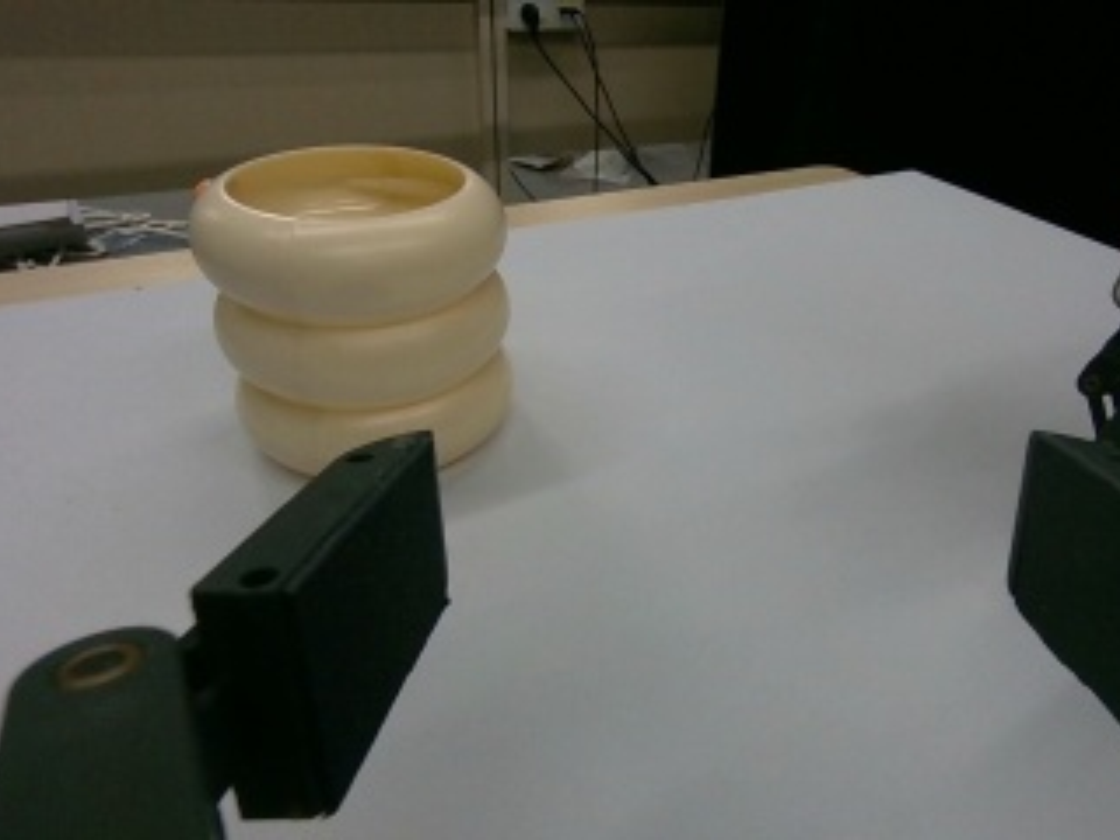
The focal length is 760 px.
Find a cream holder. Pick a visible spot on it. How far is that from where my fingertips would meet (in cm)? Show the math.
Where the fingertips would meet: pixel (737, 463), depth ≈ 11.2 cm
Cream holder: pixel (344, 236), depth ≈ 22.4 cm
Forward = object depth - fingertip depth = 22.4 - 11.2 = 11.2 cm
Right of the fingertips ≈ -10.6 cm
Down from the fingertips ≈ -6.1 cm
Distance = sqrt(forward^2 + right^2 + down^2) = sqrt(11.2^2 + (-10.6)^2 + (-6.1)^2) = 16.6 cm
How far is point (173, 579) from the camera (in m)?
0.229
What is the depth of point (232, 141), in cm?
141.1
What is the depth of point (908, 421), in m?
0.342
